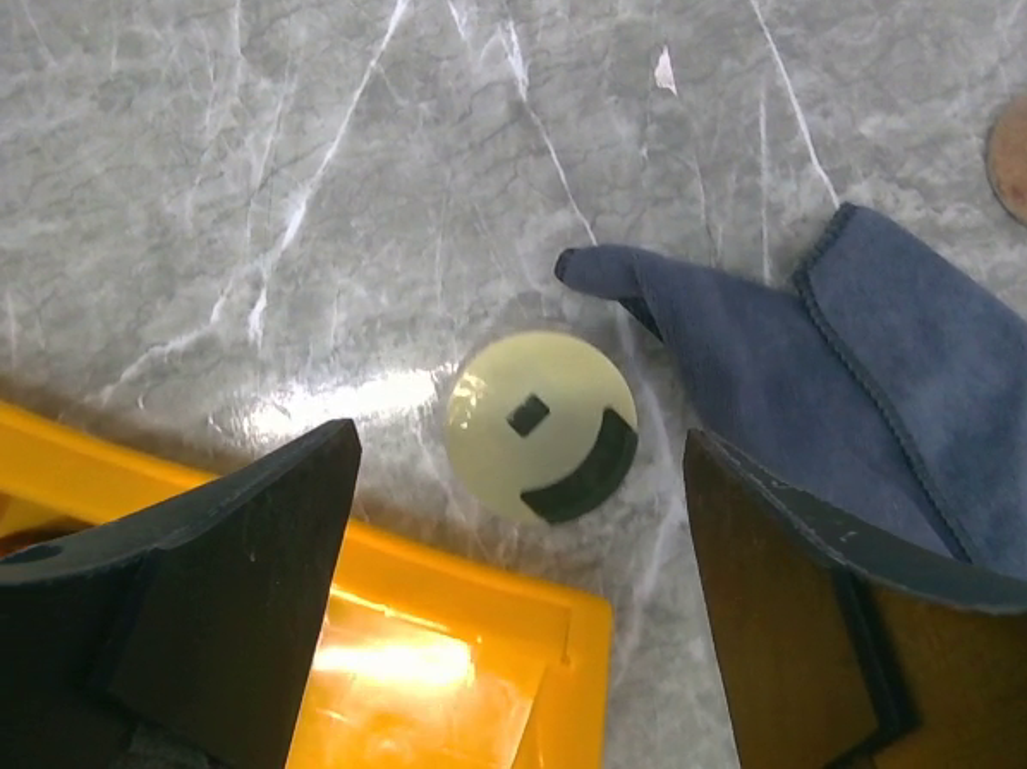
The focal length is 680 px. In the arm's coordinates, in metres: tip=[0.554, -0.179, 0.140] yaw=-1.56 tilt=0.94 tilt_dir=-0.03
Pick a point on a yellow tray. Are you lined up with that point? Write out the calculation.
Yellow tray: pixel (455, 665)
Going straight down, the gripper lands at: (520, 438)
Error right in the image ≈ -0.023 m
Error up in the image ≈ -0.096 m
Image right, in the arm's axes = (cos(yaw), sin(yaw)) = (cos(-1.56), sin(-1.56)) = (0.011, -1.000)
Image up, in the arm's axes = (-sin(yaw), cos(yaw)) = (1.000, 0.011)
Move = error right * image right + error up * image up = -0.023 * (0.011, -1.000) + (-0.096) * (1.000, 0.011) = (-0.096, 0.022) m
New position = tip + move = (0.554, -0.179) + (-0.096, 0.022) = (0.458, -0.157) m
Length of the move = sqrt((-0.096)^2 + 0.022^2) = 0.098 m
Lined up (within 0.02 m)? 0.098 >= 0.02, so no
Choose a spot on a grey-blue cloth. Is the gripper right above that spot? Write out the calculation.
Grey-blue cloth: pixel (890, 390)
Going straight down, the gripper lands at: (520, 438)
Error right in the image ≈ 0.143 m
Error up in the image ≈ 0.013 m
Image right, in the arm's axes = (cos(yaw), sin(yaw)) = (cos(-1.56), sin(-1.56)) = (0.011, -1.000)
Image up, in the arm's axes = (-sin(yaw), cos(yaw)) = (1.000, 0.011)
Move = error right * image right + error up * image up = 0.143 * (0.011, -1.000) + 0.013 * (1.000, 0.011) = (0.015, -0.143) m
New position = tip + move = (0.554, -0.179) + (0.015, -0.143) = (0.569, -0.322) m
Length of the move = sqrt(0.015^2 + (-0.143)^2) = 0.144 m
Lined up (within 0.02 m)? 0.144 >= 0.02, so no
